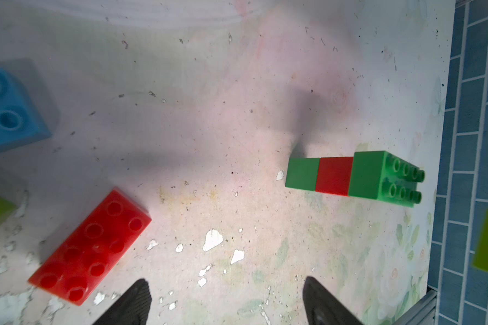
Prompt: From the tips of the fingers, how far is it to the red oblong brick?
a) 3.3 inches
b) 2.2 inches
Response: a

